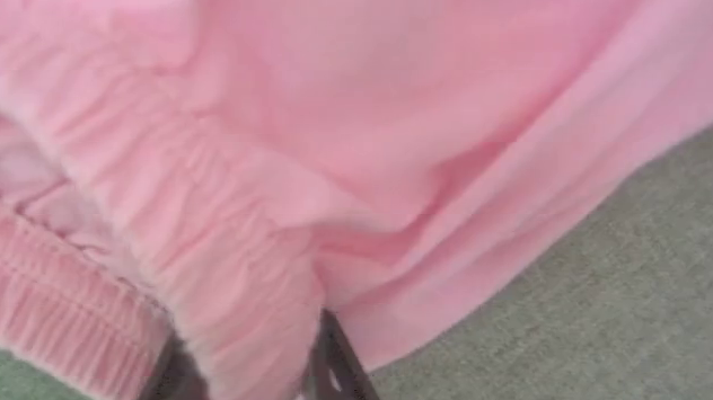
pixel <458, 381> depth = 4.0 in
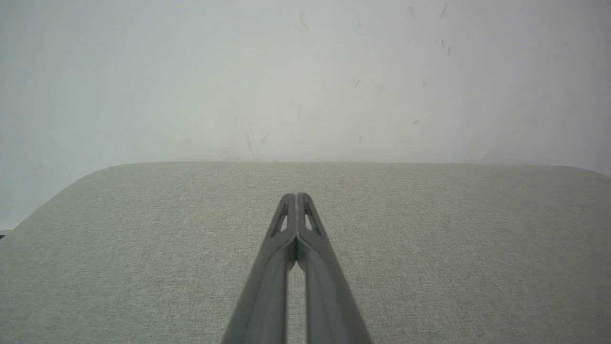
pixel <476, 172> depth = 16.4 in
